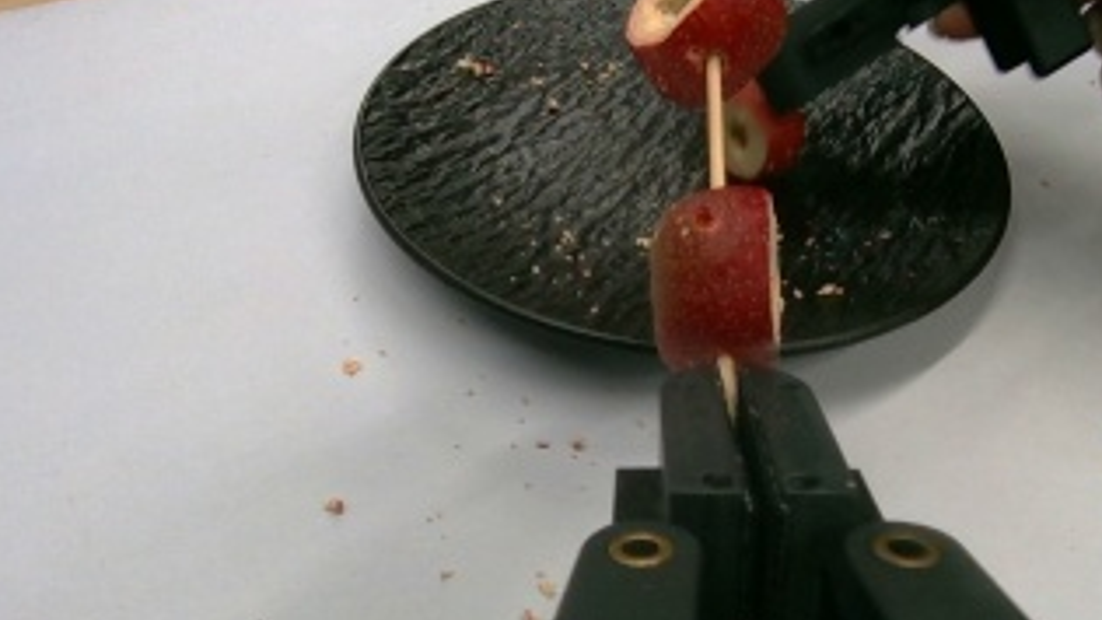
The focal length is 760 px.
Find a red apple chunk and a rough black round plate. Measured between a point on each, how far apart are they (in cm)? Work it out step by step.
Red apple chunk: pixel (715, 257), depth ≈ 10.0 cm
Rough black round plate: pixel (530, 155), depth ≈ 24.9 cm
Offset in the image plane ≈ 7.6 cm
Depth offset = 24.9 - 10.0 = 14.9 cm
Distance = sqrt(offset in the image plane^2 + depth offset^2) = sqrt(7.6^2 + 14.9^2) = 16.7 cm
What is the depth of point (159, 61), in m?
0.291
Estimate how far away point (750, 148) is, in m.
0.230
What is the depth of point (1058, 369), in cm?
21.9
